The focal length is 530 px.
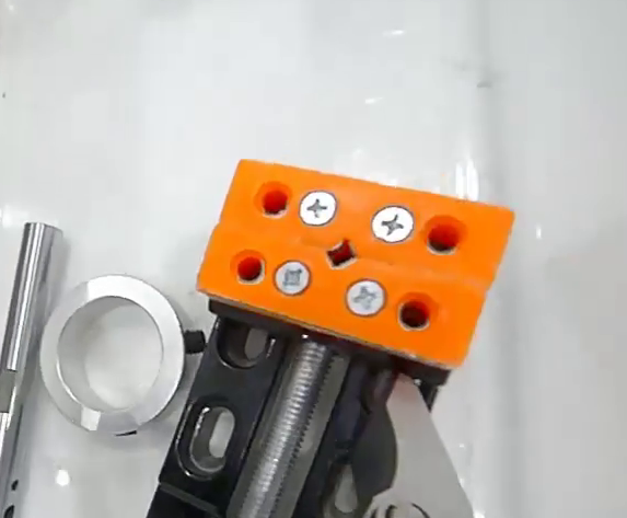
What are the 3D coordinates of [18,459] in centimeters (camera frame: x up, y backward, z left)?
(-6.6, -15.2, 9.6)

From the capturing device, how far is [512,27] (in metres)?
0.180

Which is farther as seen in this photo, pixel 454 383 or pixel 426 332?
pixel 454 383

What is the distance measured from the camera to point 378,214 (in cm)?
12.2

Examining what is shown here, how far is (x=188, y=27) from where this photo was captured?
0.190 m

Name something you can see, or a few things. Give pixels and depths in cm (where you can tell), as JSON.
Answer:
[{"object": "thin metal rod", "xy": [11, 386], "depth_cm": 15.5}, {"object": "silver ring", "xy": [114, 370]}, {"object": "orange block", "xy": [350, 260], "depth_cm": 12.1}]

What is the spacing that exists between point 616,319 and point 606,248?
0.018m

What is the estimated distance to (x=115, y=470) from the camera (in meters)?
0.150

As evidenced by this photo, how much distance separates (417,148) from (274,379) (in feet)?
0.270

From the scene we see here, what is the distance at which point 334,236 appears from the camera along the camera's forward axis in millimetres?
122

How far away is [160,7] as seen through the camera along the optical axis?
19.3 cm

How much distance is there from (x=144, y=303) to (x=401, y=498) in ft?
0.309

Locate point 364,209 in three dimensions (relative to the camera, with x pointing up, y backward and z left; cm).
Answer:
(1.0, -12.3, -1.0)

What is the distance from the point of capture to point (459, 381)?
6.05 inches

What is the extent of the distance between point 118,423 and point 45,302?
0.052m

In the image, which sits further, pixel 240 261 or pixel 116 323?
pixel 116 323

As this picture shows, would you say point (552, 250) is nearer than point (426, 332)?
No

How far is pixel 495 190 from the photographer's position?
168mm
